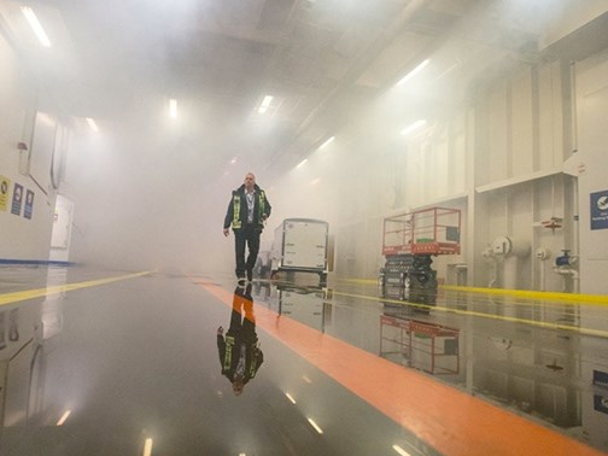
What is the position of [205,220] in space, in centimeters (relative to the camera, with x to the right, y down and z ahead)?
(-562, -45, 2141)

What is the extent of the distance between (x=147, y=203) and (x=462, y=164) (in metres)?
14.8

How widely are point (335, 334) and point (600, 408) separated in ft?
3.23

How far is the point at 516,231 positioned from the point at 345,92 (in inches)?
220

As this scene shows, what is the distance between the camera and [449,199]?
11.3 m

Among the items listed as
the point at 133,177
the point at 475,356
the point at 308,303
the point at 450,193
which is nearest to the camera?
the point at 475,356

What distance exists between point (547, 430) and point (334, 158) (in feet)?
56.2

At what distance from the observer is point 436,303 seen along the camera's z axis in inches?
175

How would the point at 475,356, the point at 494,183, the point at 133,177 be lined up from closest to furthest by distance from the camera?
the point at 475,356 → the point at 494,183 → the point at 133,177

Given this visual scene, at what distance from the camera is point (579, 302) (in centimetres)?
715

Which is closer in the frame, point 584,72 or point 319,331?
point 319,331

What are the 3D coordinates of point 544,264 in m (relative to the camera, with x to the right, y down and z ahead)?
(4.99, 0.77, 8.82)

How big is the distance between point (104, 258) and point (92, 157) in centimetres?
495

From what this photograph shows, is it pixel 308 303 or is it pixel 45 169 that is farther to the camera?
pixel 45 169

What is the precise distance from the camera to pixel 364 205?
15906 mm

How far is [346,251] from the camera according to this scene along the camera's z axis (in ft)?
56.3

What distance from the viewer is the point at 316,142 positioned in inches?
614

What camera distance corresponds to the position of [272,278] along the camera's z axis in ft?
40.9

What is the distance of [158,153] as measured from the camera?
17.6m

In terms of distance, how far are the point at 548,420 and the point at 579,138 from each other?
867 centimetres

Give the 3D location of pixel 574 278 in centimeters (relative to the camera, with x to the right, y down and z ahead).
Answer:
(503, 94, 796)

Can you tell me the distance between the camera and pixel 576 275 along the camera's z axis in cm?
795

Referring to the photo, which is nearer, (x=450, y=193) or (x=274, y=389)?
(x=274, y=389)
